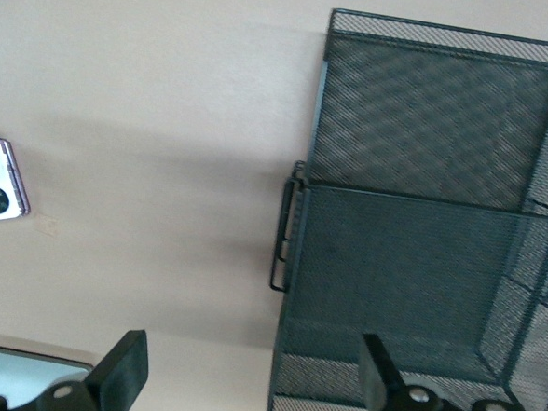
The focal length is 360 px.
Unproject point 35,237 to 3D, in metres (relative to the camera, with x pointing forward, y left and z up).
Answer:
(0.427, 0.282, -0.038)

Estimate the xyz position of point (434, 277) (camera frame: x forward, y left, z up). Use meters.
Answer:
(0.408, -0.184, -0.082)

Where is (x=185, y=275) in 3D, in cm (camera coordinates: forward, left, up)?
(42.7, 10.4, -8.3)

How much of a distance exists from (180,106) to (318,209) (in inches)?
7.27

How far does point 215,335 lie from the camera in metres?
0.442

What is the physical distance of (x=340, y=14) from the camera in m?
0.293

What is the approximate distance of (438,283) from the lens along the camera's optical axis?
40.9 centimetres

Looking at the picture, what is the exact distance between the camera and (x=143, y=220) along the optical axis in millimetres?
415

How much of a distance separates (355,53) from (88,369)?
494 mm

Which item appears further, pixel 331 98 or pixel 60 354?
pixel 60 354

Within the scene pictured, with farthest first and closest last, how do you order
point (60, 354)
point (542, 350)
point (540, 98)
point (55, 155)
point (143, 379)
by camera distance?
point (60, 354) > point (55, 155) > point (540, 98) > point (542, 350) > point (143, 379)

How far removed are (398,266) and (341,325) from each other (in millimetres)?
98

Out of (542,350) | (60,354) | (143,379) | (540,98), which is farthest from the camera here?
(60,354)

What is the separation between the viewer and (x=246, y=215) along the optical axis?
407mm

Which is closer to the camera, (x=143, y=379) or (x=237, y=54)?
(x=143, y=379)

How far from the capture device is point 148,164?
400 millimetres

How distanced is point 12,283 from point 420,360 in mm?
499

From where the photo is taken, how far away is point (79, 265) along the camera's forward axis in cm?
43.2

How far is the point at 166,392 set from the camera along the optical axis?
1.524ft

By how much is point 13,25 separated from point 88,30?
3.07 inches

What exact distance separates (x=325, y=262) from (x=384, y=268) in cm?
6.8

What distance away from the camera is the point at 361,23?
1.172ft
